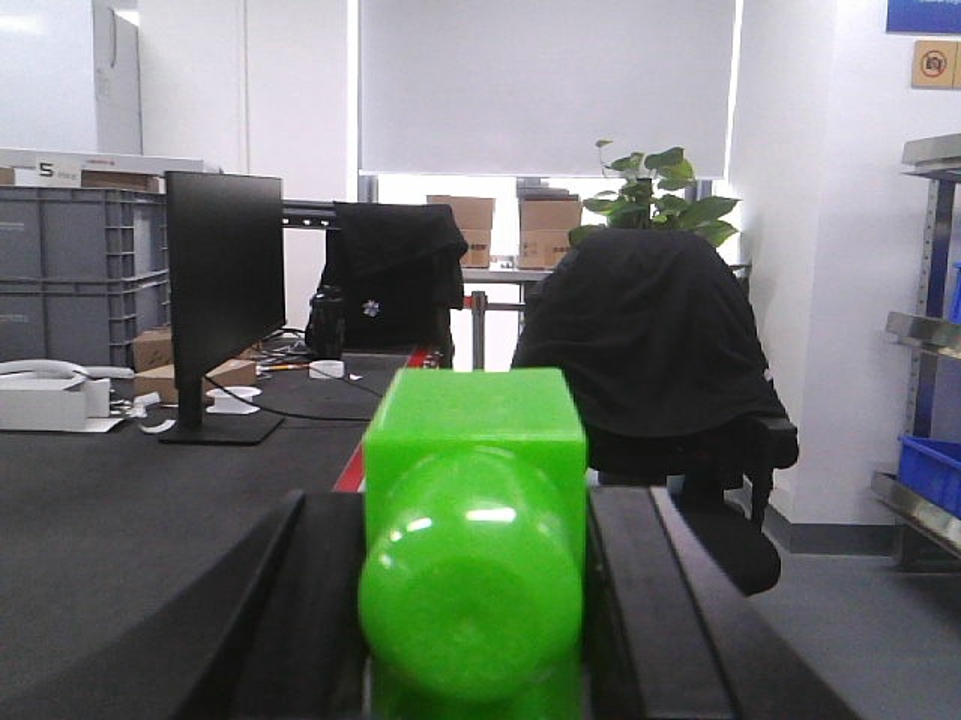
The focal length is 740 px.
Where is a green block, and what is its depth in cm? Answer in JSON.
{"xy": [473, 435], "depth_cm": 9.5}
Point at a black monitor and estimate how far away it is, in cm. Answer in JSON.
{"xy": [222, 300], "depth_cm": 120.6}
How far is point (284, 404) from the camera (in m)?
1.485
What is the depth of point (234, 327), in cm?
126.8
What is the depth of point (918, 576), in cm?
229.9
